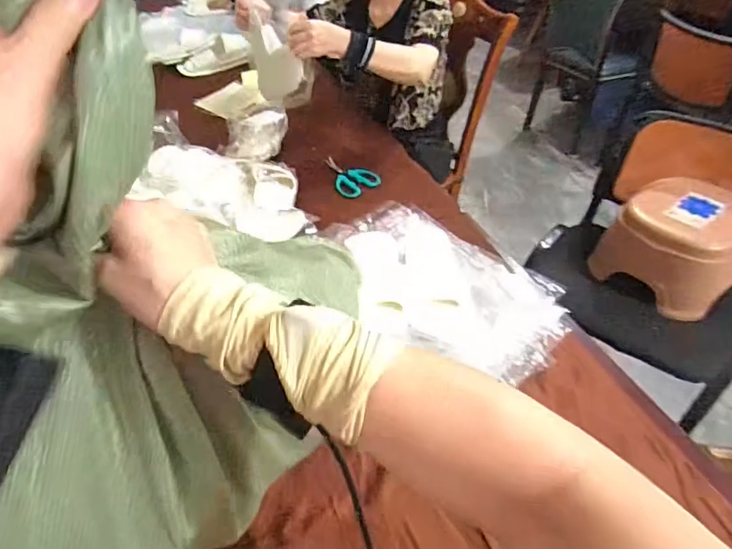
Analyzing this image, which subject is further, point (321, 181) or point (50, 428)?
point (321, 181)

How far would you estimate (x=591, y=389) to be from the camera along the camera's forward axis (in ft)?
2.484

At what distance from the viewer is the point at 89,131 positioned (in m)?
0.203

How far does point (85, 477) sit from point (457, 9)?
5.521ft

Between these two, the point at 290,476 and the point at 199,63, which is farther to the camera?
the point at 199,63

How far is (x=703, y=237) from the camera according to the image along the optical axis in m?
1.266

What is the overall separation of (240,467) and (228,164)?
70.8 cm

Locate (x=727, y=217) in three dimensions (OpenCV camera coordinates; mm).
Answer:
(867, -141, 1249)

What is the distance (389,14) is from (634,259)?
0.928 metres

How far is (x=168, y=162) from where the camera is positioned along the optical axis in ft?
3.288

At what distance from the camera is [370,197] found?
44.16 inches

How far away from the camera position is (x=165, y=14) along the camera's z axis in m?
2.273

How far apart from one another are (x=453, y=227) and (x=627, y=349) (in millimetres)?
679

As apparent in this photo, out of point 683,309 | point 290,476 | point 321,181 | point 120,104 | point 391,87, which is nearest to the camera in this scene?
point 120,104

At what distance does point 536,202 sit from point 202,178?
1.736 meters

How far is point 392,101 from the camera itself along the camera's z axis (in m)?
1.475

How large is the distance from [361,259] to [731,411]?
4.309ft

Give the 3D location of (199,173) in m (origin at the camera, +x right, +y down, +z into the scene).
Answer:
(-0.347, -0.211, 0.976)

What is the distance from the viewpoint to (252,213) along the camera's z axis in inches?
37.01

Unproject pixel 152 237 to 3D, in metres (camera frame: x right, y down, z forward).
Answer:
(-0.129, -0.022, 0.282)

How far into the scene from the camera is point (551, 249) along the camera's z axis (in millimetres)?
1513

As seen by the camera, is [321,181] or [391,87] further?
[391,87]

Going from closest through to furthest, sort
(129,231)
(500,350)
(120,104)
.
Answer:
(120,104)
(129,231)
(500,350)
